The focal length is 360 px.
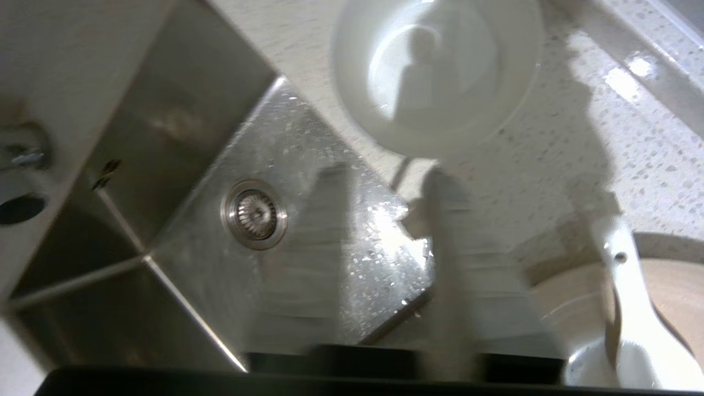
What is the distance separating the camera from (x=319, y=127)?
19.72 inches

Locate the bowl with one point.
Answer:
(437, 72)

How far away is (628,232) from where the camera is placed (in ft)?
0.70

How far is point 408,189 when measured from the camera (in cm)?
25.4

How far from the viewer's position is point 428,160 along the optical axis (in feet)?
0.82

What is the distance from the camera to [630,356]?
0.22 metres

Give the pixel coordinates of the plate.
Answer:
(665, 297)

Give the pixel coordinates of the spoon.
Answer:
[627, 297]
